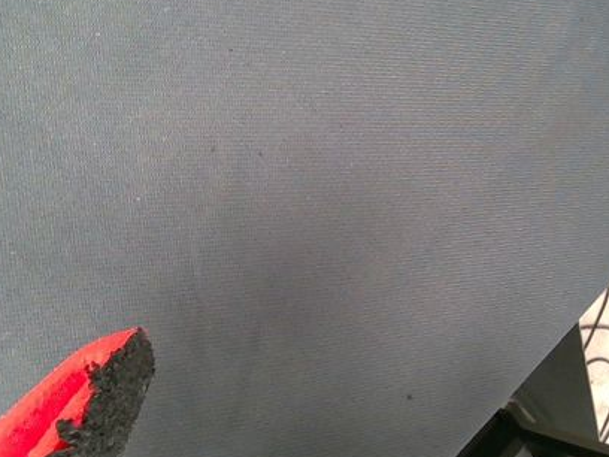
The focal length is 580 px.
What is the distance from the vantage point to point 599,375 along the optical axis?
114.1cm

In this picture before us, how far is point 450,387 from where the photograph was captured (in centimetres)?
18.6

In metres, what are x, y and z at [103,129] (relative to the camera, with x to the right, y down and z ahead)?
(-0.052, -0.026, 0.158)

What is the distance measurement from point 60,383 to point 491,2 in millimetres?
173

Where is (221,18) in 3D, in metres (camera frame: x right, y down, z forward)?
(-0.023, -0.059, 0.165)

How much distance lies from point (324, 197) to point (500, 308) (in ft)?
0.237

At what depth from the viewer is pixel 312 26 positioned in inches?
6.78

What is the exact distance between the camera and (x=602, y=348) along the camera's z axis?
1.143 m

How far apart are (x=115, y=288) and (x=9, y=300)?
2.4cm

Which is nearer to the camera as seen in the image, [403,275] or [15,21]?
[15,21]

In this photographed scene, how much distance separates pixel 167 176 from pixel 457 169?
90 mm

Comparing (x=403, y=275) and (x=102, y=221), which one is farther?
(x=403, y=275)

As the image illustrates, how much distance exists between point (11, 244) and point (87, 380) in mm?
83

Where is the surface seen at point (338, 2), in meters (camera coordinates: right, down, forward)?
(0.010, -0.068, 0.174)

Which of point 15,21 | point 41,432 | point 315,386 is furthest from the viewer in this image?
point 315,386

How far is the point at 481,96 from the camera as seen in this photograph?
0.188m

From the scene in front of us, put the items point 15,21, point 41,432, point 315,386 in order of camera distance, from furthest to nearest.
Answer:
point 315,386 > point 15,21 > point 41,432

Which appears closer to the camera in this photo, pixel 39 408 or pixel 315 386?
pixel 39 408

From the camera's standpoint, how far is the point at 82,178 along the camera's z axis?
0.157 m

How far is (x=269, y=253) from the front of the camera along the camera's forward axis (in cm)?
17.0

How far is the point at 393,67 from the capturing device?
179mm

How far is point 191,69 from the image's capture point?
163mm

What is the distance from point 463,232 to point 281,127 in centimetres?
6.8
